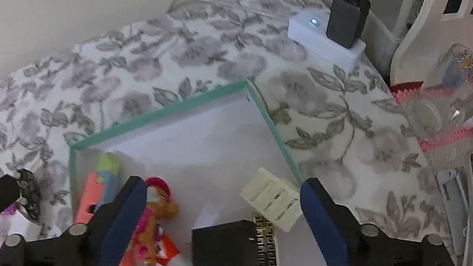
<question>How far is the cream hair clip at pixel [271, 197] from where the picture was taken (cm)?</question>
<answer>It's about 18.1 centimeters away.</answer>
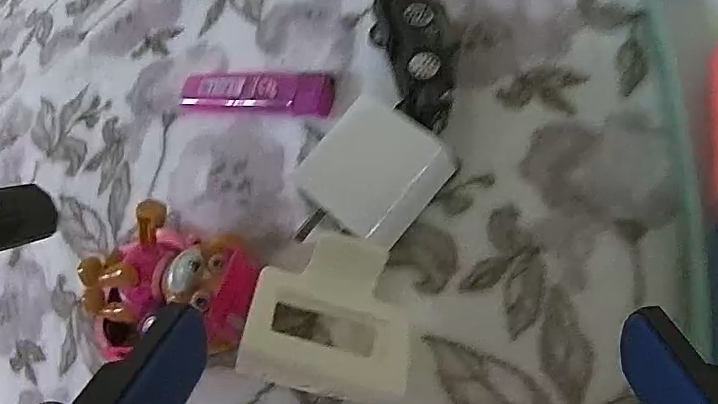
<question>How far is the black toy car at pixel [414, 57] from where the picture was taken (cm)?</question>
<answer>It's about 17.6 centimeters away.</answer>
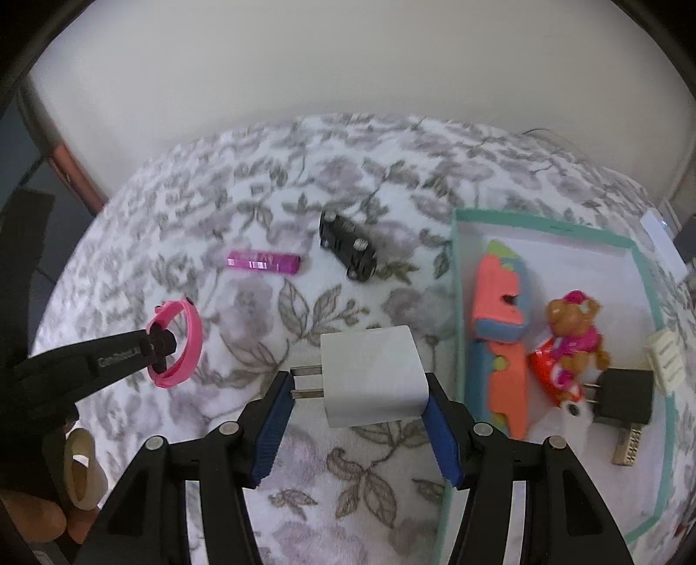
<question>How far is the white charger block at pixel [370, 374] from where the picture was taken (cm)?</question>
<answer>It's about 10.0 centimeters away.</answer>
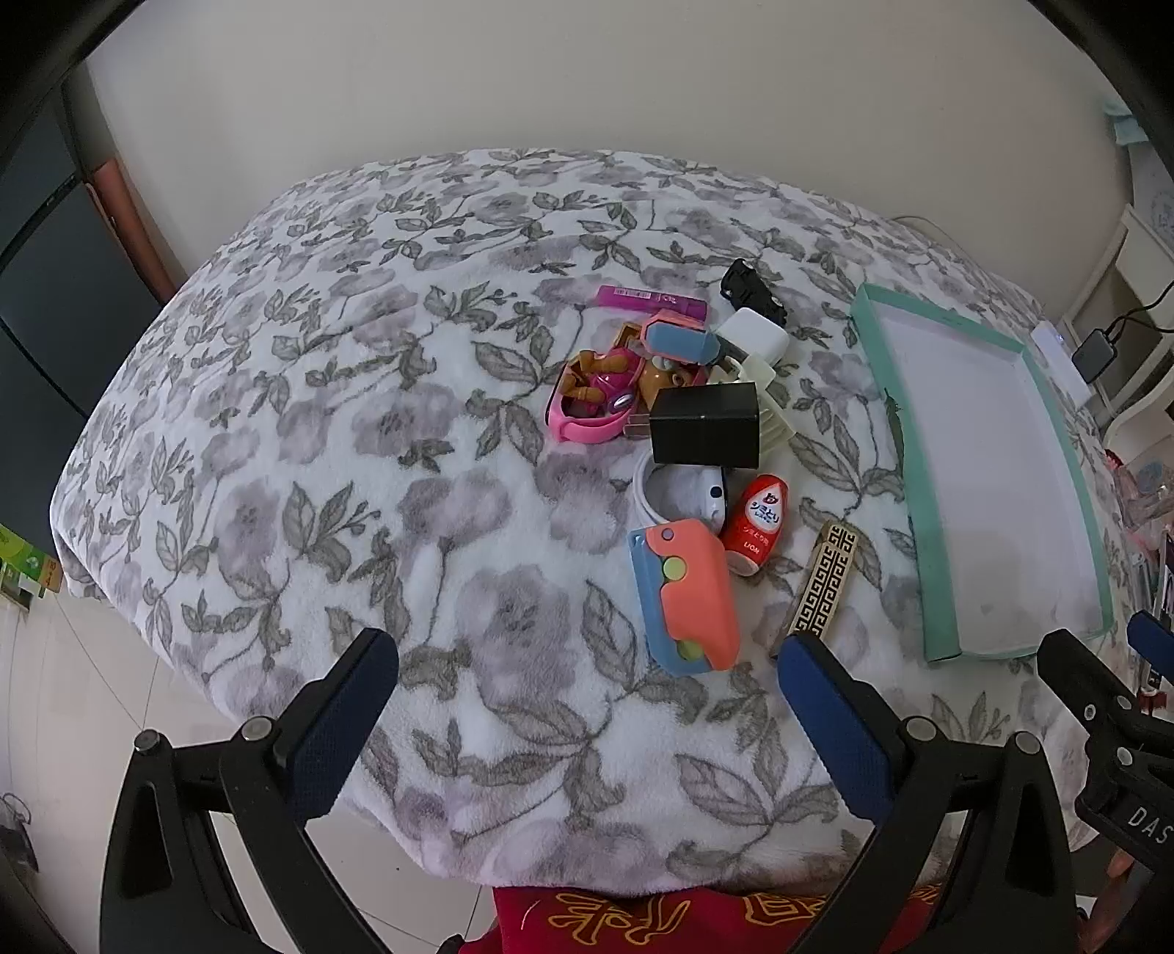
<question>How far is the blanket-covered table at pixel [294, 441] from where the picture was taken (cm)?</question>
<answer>It's about 26.5 centimeters away.</answer>
